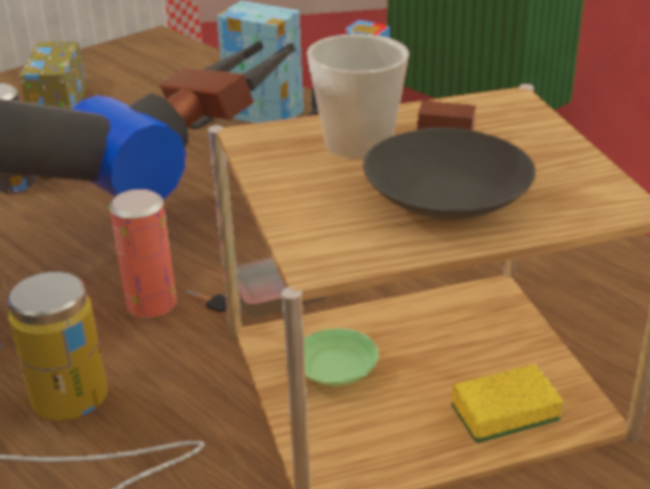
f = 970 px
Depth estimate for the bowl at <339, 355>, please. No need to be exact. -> 988 mm
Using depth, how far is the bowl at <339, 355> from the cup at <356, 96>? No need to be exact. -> 293 mm
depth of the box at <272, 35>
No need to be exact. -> 1380 mm
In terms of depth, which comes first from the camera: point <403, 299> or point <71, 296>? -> point <71, 296>
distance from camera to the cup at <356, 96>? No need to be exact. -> 814 mm
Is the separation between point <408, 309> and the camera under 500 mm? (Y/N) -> N
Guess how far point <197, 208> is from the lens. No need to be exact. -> 1266 mm
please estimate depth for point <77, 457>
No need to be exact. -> 894 mm
